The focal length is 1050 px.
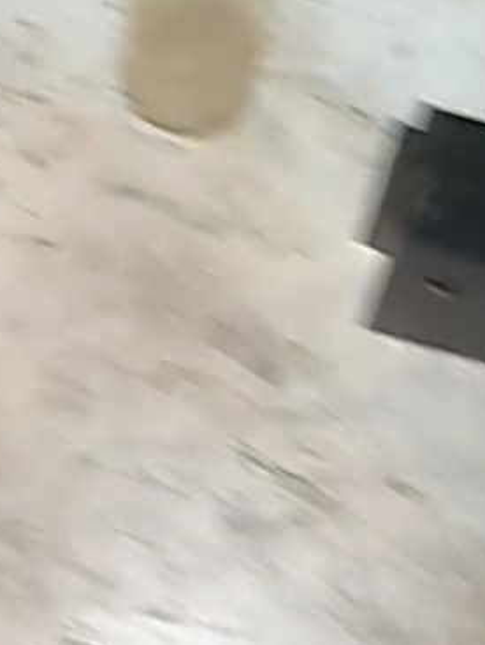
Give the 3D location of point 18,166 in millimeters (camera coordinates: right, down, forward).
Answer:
(-127, -89, 594)

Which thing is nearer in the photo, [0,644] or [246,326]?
[0,644]

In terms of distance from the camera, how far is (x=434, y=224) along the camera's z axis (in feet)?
1.74

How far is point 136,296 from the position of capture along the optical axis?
556 millimetres

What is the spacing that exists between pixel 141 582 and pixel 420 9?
1.304 ft

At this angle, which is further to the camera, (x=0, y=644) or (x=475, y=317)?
(x=475, y=317)

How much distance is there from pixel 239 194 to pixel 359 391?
132mm

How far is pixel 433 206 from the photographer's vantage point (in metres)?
0.53

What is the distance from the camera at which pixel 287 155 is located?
0.60m

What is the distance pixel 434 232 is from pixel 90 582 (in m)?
0.23

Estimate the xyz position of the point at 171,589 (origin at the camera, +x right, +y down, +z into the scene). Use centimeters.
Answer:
(-3.1, 11.7, 49.2)

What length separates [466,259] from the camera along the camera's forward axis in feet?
1.75

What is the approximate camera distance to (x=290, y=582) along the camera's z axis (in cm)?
49.7

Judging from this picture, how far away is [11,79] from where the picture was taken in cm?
62.6

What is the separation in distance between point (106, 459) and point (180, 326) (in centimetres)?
7.8

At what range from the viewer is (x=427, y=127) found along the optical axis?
50.8cm

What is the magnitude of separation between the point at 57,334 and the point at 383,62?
26.9cm

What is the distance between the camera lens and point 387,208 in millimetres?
532

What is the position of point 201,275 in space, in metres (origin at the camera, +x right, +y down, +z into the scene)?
(-0.022, -0.026, 0.564)

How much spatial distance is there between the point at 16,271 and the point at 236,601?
20.1 centimetres

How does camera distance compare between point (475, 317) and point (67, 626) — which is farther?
point (475, 317)
